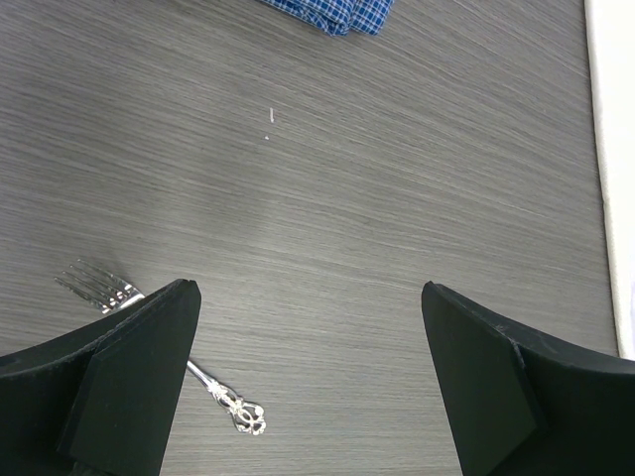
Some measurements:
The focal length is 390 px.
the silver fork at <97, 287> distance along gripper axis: 6.8cm
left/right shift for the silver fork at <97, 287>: 15.1cm left
